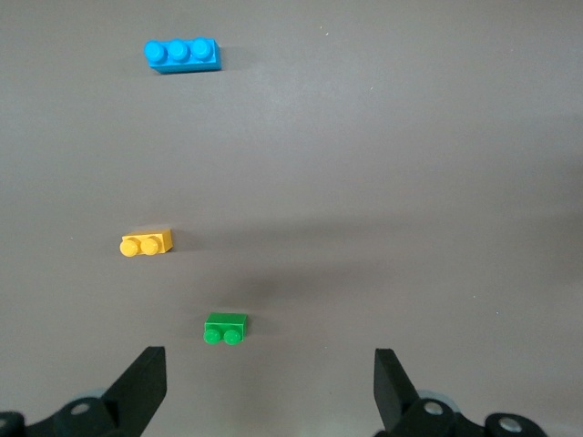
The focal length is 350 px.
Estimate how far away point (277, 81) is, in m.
0.529
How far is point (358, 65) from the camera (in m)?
0.525
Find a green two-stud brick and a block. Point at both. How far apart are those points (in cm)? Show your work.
Green two-stud brick: pixel (221, 327), depth ≈ 56.1 cm
Block: pixel (199, 54), depth ≈ 47.7 cm
Offset in the image plane ≈ 39.6 cm
Depth offset = 56.1 - 47.7 = 8.4 cm
Straight-line distance = √(offset in the image plane² + depth offset²) = √(39.6² + 8.4²) = 40.5 cm
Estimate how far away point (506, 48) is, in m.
0.522
